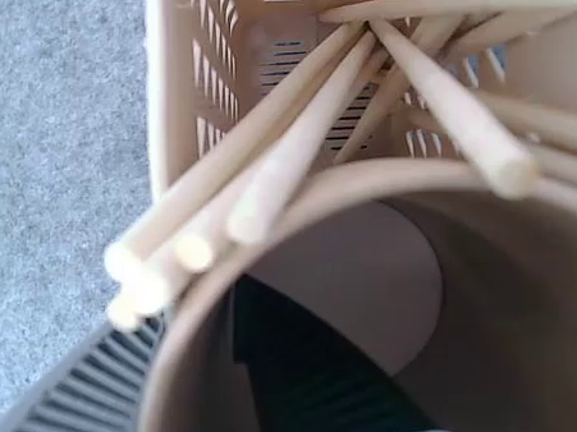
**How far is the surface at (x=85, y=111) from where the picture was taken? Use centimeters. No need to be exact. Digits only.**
27

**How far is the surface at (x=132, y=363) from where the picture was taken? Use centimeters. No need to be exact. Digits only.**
10

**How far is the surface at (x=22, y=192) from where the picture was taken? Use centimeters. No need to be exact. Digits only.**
28

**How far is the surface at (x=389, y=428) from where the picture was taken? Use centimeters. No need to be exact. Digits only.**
9

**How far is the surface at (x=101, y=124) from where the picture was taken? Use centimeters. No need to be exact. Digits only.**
27

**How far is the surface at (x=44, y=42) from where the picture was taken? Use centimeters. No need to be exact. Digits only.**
27

